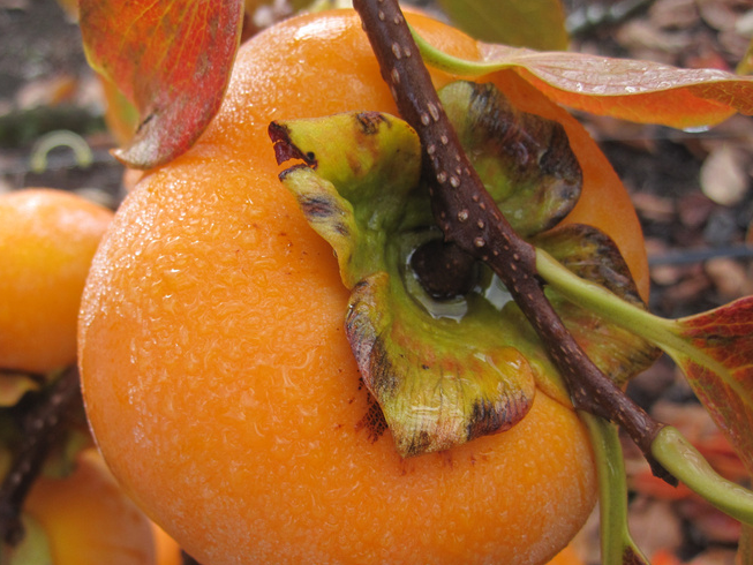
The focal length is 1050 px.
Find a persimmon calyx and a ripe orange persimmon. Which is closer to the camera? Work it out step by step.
Persimmon calyx: at (464, 306), depth ≈ 16.3 cm
Ripe orange persimmon: at (286, 367), depth ≈ 14.0 cm
Depths: 14.0 < 16.3
Closer: ripe orange persimmon
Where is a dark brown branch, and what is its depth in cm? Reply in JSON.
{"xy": [12, 486], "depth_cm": 19.9}
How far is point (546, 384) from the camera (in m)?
0.151
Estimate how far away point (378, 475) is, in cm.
14.2
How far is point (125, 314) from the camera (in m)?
0.146
